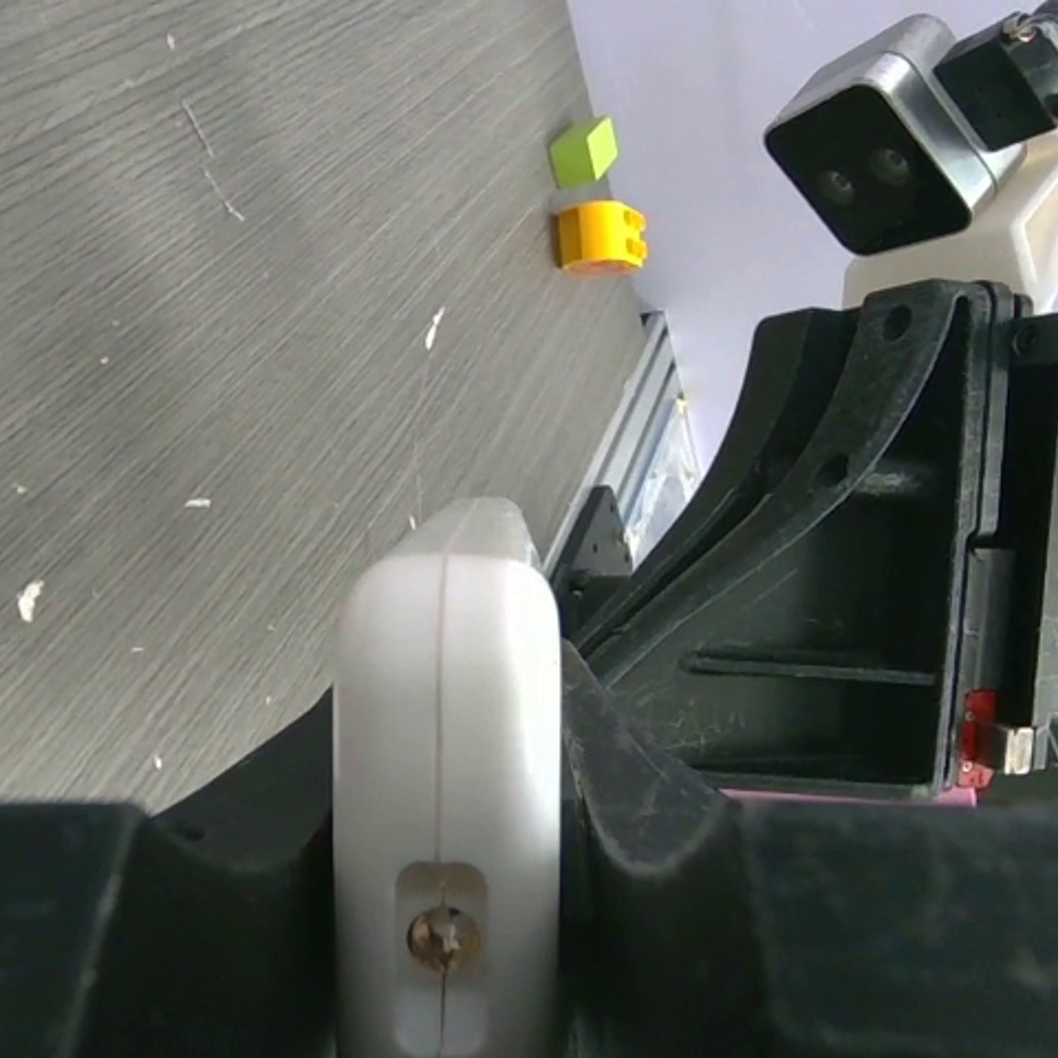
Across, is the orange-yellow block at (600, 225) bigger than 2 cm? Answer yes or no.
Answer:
yes
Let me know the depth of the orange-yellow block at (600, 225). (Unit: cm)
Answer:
53.7 cm
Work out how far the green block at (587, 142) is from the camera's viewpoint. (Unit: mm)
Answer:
540 mm
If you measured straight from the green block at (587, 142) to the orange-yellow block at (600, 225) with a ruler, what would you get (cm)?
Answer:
4.9 cm
